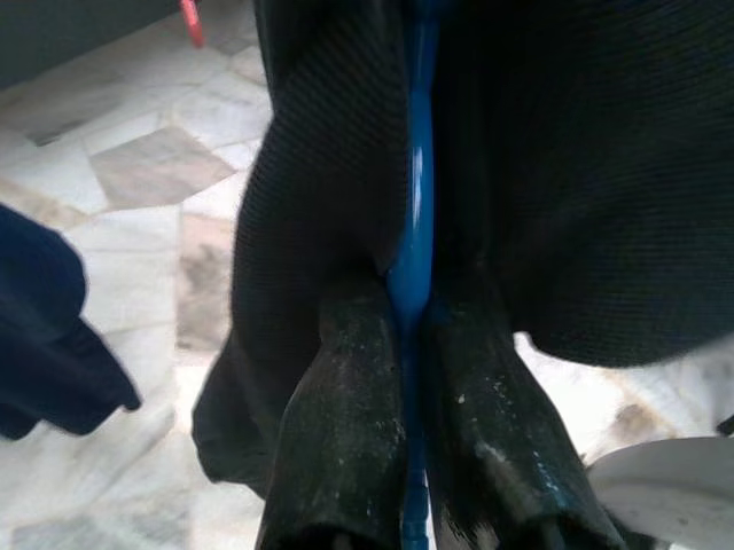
Tell me how far into the scene the surface at (462, 374) sits, measured from the camera. Measure in inches.
2.5 in
Do you think the surface at (43, 509) or the surface at (658, 513) is closer to the camera?
the surface at (658, 513)
Let me check the distance from the surface at (193, 206) to the surface at (462, 374). Measure in inches.
40.0 in
Distance from camera: which is greater, the surface at (193, 206) or the surface at (283, 138)?
the surface at (193, 206)
Quick one: the surface at (621, 243) or the surface at (54, 455), which is farther out from the camera?
the surface at (54, 455)
Can you measure the surface at (621, 243) to the surface at (283, 138)? Measure in inches.
2.2 in
How much is the distance from the surface at (658, 513) to the surface at (54, 455)? Measure in inches.
33.4 in
